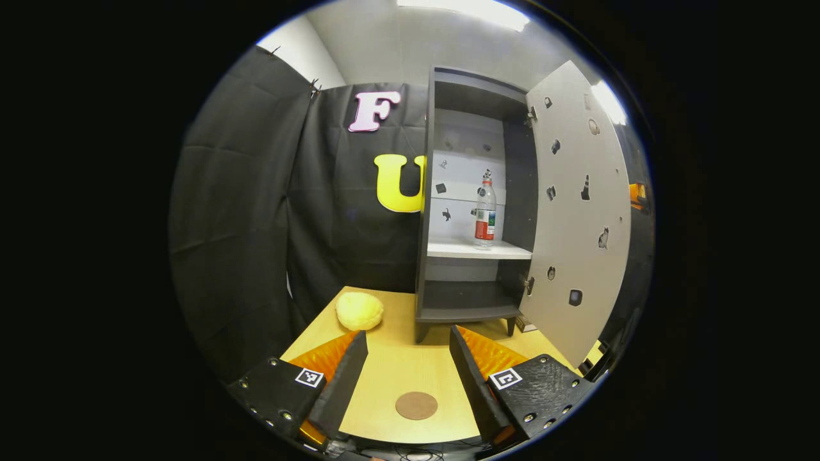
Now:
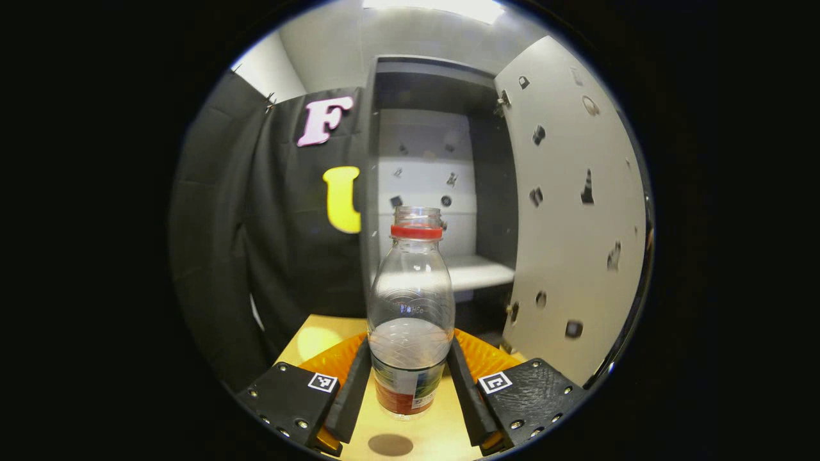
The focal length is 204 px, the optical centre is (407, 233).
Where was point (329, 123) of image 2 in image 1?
[379, 113]
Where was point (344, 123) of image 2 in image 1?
[393, 115]
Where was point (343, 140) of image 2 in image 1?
[392, 130]
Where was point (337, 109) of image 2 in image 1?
[386, 101]
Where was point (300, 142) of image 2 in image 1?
[351, 128]
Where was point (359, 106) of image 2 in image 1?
[407, 102]
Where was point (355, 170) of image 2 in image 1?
[403, 158]
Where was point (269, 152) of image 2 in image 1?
[318, 138]
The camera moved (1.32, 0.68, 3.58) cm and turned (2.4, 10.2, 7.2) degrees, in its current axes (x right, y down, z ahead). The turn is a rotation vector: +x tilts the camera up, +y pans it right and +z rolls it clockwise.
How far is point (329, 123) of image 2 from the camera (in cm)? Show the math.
Same point in image 1: (379, 113)
Lens distortion: too large to triangulate
Estimated depth: about 83.9 cm
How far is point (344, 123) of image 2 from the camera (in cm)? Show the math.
Same point in image 1: (393, 115)
Lens distortion: too large to triangulate
Estimated depth: about 85.0 cm
